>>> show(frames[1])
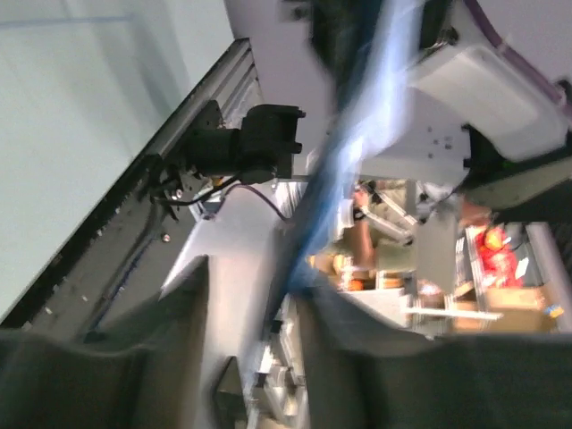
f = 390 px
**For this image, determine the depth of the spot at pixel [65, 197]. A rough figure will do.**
roughly 316 millimeters

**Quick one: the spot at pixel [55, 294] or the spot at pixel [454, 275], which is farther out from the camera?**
the spot at pixel [454, 275]

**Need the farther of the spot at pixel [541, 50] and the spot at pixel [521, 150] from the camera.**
the spot at pixel [541, 50]

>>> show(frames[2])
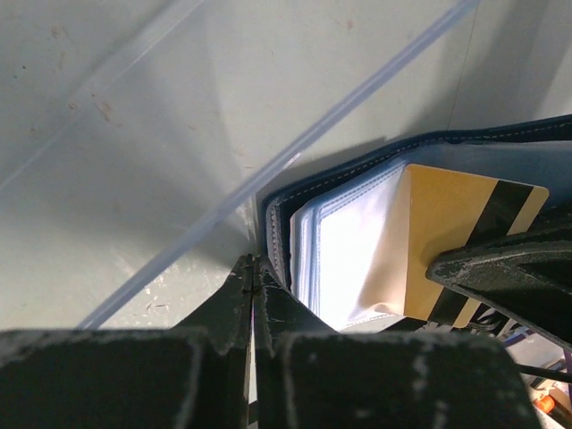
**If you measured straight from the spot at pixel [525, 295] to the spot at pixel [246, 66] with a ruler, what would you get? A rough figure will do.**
roughly 152 millimeters

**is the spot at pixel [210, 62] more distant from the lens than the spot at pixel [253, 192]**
no

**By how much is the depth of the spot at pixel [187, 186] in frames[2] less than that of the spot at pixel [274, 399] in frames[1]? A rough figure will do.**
678 millimeters

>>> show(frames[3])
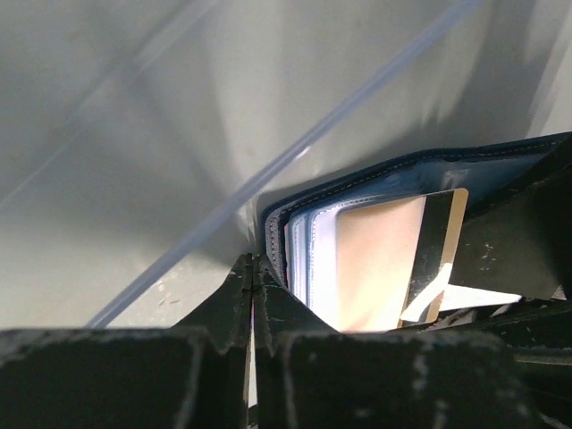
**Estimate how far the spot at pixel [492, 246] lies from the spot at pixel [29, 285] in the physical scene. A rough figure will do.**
roughly 175 millimeters

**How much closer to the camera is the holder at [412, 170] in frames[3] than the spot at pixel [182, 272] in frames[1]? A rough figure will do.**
333 millimeters

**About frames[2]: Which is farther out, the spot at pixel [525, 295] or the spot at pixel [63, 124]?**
the spot at pixel [525, 295]

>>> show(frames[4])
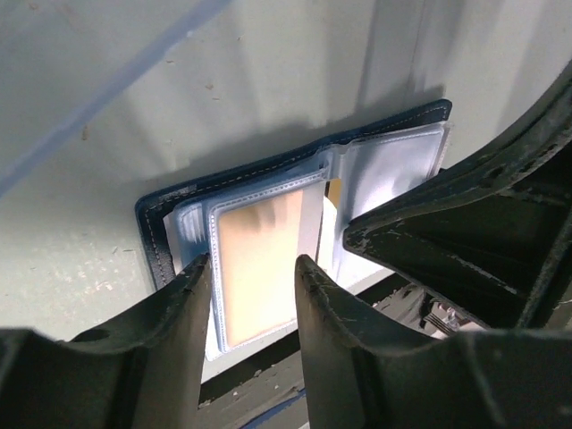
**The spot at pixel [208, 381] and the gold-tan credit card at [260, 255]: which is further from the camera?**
the spot at pixel [208, 381]

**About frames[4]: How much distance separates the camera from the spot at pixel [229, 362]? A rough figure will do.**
roughly 218 millimeters

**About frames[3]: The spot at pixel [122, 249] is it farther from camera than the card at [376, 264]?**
no

